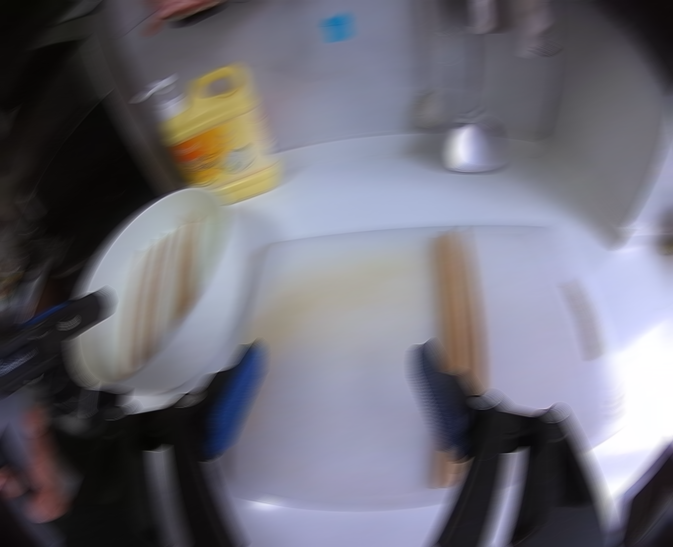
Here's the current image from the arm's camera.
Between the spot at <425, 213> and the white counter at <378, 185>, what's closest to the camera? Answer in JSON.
{"result": "spot at <425, 213>"}
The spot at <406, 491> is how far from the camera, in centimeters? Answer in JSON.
{"result_cm": 14.4}
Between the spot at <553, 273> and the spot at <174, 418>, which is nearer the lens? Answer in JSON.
{"result": "spot at <174, 418>"}
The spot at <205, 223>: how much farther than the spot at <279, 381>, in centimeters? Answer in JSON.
{"result_cm": 12.8}
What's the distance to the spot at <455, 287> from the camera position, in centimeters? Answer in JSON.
{"result_cm": 22.7}
